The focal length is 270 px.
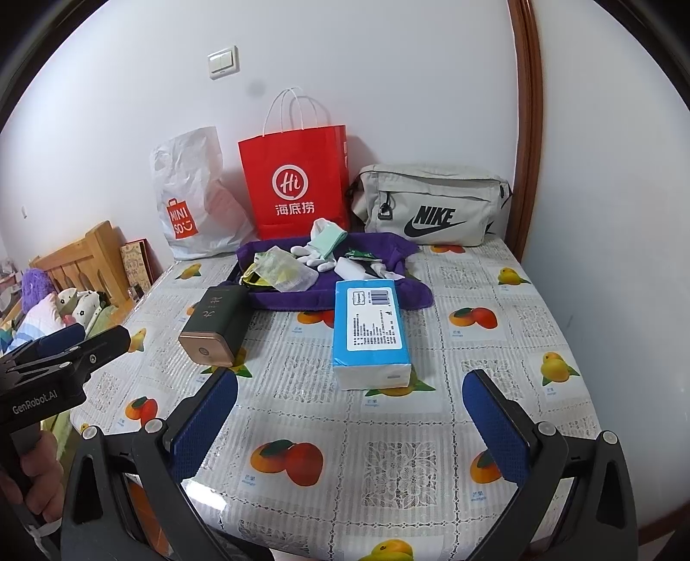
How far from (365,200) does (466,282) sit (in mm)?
294

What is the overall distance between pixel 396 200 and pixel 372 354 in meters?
0.385

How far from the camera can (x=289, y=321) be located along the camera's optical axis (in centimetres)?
42.6

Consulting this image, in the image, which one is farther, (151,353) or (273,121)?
(273,121)

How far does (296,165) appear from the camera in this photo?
52.4cm

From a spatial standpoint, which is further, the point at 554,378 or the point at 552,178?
the point at 552,178

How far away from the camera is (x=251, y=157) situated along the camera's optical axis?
0.519 meters

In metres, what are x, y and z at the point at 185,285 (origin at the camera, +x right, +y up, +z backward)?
(-0.384, 0.017, -0.532)

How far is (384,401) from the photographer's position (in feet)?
0.992

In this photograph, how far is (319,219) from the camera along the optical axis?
567 millimetres

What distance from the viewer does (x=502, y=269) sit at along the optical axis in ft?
1.659

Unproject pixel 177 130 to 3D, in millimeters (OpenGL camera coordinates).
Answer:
(-520, 488, -554)

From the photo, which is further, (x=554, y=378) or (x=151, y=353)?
(x=151, y=353)

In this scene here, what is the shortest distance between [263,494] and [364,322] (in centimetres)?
24.1

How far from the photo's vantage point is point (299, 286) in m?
0.480

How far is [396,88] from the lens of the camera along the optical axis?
505mm

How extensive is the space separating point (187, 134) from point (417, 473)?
0.711m

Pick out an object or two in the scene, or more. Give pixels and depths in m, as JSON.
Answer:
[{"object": "table", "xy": [431, 431], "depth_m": 0.264}]
